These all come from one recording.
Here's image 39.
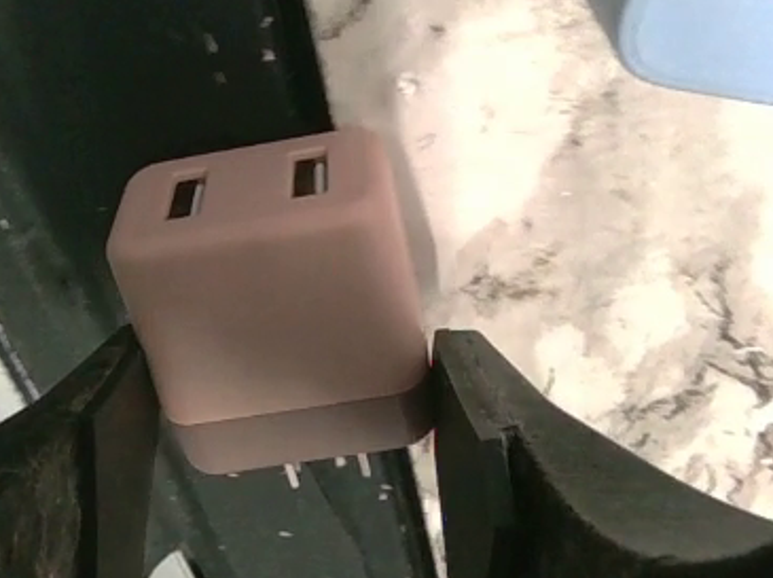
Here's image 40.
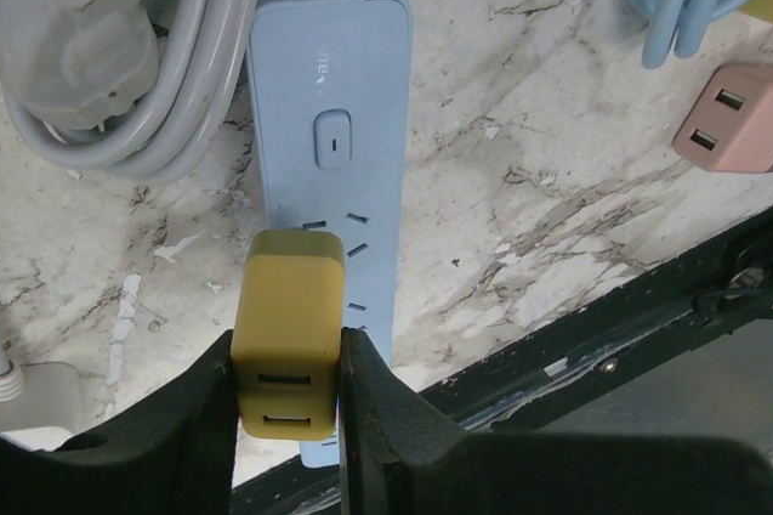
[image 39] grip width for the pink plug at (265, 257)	3.9 cm
